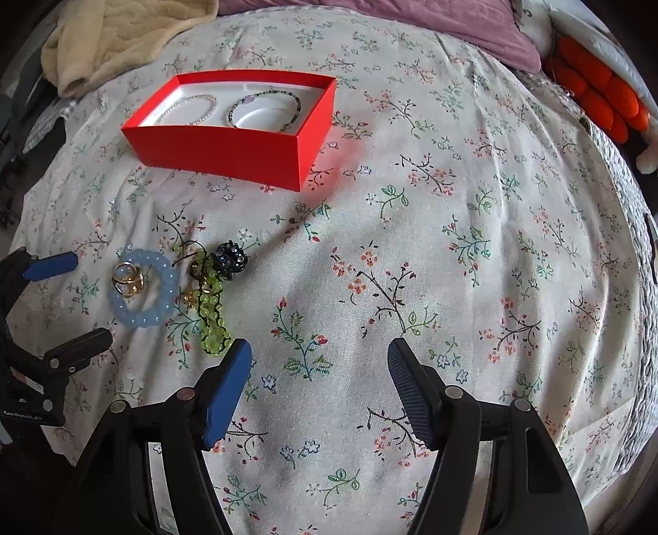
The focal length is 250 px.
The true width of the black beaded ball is 0.02 metres.
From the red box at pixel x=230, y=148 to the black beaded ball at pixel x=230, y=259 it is 0.08 metres.
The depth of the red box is 0.16 metres.
